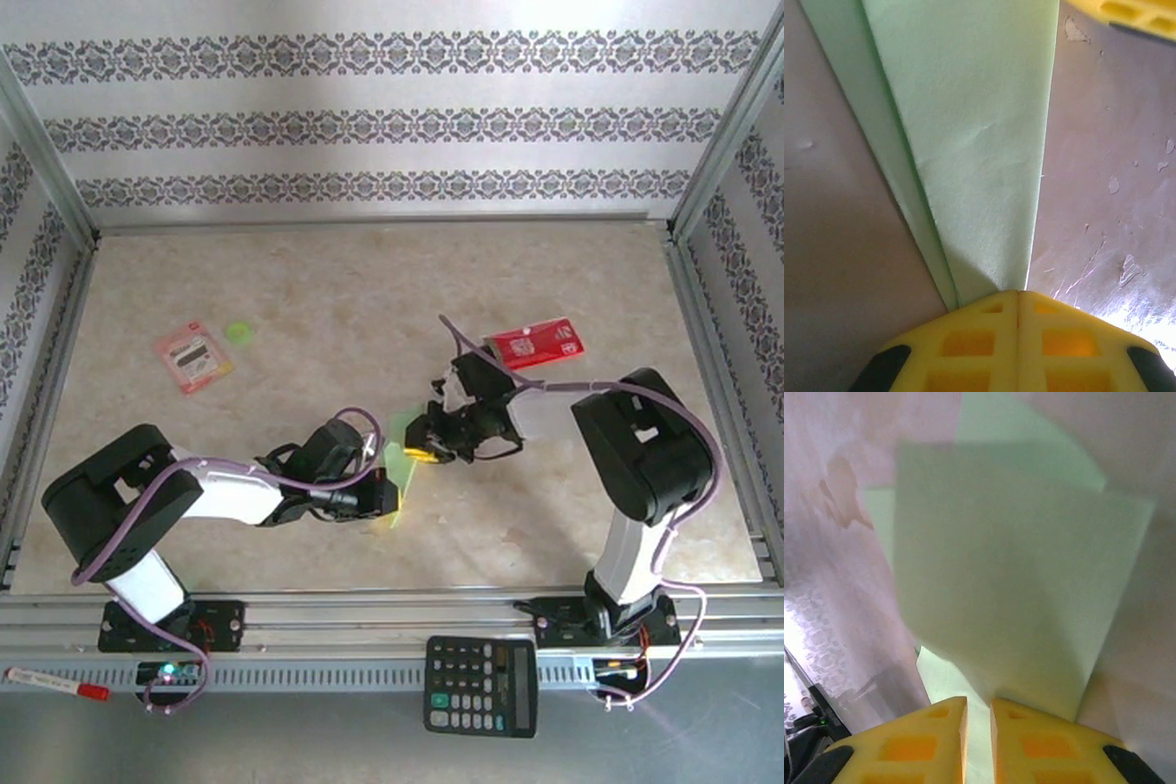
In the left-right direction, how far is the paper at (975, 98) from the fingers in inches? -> 0.4 left
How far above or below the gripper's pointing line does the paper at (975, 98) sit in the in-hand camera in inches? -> 2.1 up
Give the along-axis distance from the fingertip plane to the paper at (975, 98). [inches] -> 0.3
